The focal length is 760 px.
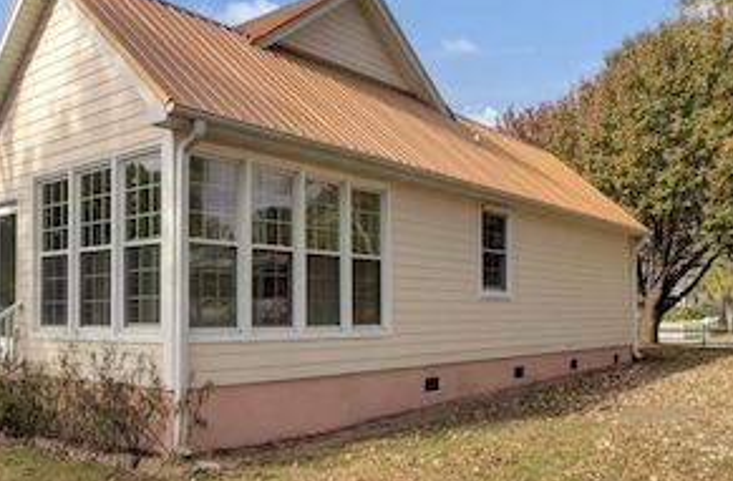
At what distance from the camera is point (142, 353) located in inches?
319

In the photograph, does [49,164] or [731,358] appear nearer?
[49,164]

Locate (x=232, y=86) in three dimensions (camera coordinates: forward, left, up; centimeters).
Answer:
(910, 161, 180)

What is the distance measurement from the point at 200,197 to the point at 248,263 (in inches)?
35.9

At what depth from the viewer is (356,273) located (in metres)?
10.0

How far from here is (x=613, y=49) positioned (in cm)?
2501

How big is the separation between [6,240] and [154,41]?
3824 millimetres

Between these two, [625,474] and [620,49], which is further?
[620,49]

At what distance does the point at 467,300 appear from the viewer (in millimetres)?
12118

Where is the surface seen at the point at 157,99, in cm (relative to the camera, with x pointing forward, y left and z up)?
(768, 213, 141)

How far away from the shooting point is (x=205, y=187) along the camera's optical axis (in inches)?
329

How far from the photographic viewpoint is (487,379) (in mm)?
12571

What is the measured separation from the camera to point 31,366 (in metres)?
9.43

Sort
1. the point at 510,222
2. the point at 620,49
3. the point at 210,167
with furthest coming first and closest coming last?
1. the point at 620,49
2. the point at 510,222
3. the point at 210,167

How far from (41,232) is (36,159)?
38.7 inches

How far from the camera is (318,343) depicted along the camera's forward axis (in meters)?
9.27

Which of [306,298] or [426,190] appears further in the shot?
[426,190]

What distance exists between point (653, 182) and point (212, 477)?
696 inches

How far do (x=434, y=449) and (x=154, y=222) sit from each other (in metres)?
3.93

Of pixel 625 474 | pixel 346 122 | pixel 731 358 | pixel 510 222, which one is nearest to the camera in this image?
pixel 625 474

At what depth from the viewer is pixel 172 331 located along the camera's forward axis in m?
7.76

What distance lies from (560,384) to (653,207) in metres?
9.52

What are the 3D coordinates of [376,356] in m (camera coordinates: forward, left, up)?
(10.15, -0.11, -1.57)
